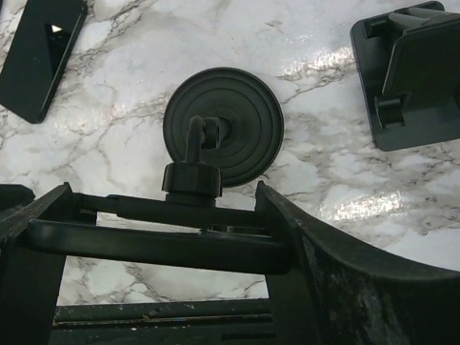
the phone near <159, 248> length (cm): 7.1
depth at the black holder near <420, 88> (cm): 25.5
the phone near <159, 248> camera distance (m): 0.092
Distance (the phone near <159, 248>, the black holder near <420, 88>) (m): 0.245
